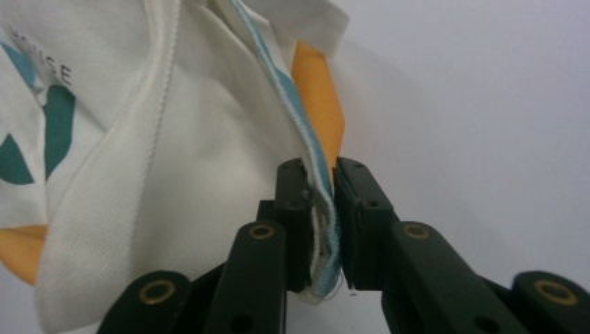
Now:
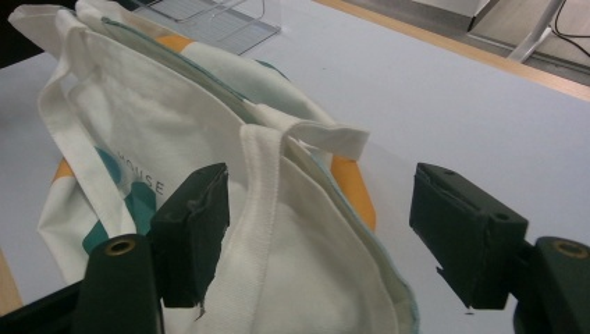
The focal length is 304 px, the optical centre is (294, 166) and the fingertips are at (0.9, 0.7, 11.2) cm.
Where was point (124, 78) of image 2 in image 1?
out of view
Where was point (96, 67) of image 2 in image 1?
out of view
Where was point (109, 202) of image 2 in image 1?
[19, 108]
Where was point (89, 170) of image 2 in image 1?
out of view
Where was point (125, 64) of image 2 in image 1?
out of view
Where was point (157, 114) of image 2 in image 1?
out of view
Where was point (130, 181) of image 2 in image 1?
[47, 82]
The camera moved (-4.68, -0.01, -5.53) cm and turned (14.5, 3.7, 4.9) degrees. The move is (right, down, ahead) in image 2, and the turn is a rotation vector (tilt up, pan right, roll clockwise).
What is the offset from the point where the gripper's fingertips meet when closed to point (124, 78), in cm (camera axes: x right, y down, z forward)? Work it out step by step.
Same point in image 1: out of view, so can't triangulate
Depth by eye ~ 20.3 cm
Right of the camera = (x - centre x) * depth / focal length = (124 - 294) * 20.3 / 304 = -11.4 cm
Down from the camera = (y - centre y) * depth / focal length = (78 - 166) * 20.3 / 304 = -5.9 cm
Offset = (right, down, depth) - fingertips = (-11.4, -5.9, 20.3) - (0.9, 0.7, 11.2) = (-12.3, -6.6, 9.1) cm
Is that point where the fingertips would close? no
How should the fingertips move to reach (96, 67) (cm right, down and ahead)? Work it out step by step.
Same point in image 1: out of view, so can't triangulate
Depth by eye ~ 22.6 cm
Right of the camera ~ -14.9 cm
Down from the camera ~ -7.5 cm
Offset = (right, down, depth) - fingertips = (-14.9, -7.5, 22.6) - (0.9, 0.7, 11.2) = (-15.8, -8.2, 11.4) cm
Is that point where the fingertips would close? no
